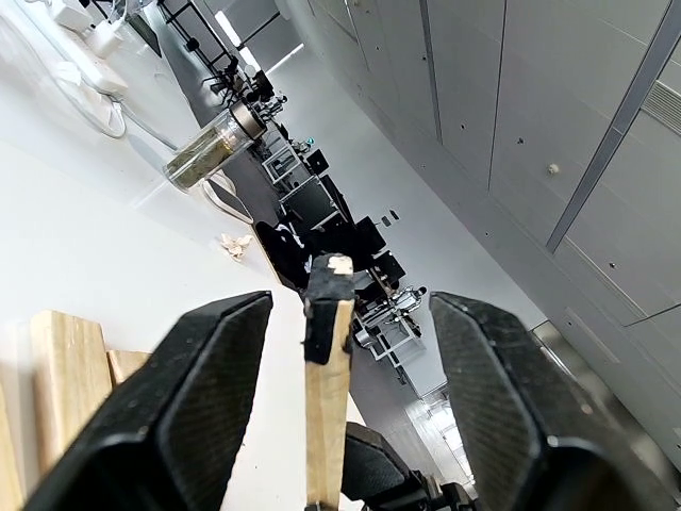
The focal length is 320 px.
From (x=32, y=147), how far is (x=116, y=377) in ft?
0.891

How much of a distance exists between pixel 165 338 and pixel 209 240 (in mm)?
526

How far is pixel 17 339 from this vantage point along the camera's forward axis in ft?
0.664

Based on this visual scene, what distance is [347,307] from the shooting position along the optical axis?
0.083 meters

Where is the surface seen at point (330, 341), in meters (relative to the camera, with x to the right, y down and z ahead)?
(-0.004, 0.017, 0.085)

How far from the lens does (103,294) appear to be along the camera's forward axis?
28.7cm

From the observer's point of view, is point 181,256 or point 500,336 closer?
point 500,336

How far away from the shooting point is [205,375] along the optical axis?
6.1 cm

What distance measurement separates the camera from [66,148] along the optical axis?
36.8 cm

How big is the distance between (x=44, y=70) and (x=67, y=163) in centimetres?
19.4

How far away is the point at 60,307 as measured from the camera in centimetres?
24.4

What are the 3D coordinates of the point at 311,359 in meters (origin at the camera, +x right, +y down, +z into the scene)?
(-0.010, 0.022, 0.087)

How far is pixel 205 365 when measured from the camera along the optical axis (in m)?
0.061

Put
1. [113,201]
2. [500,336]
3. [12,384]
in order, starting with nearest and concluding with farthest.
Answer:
[500,336]
[12,384]
[113,201]

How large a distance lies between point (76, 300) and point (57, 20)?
1.642 feet

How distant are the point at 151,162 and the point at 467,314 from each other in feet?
2.028

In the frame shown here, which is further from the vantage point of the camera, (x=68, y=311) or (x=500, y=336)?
(x=68, y=311)

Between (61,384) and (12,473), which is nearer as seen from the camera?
(12,473)

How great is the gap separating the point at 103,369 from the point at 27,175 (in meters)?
0.216

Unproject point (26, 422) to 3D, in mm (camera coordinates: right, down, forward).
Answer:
(-181, 81, 179)

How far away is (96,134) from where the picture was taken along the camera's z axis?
446 mm

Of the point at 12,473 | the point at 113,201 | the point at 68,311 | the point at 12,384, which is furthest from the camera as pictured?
the point at 113,201

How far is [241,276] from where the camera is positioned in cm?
56.0
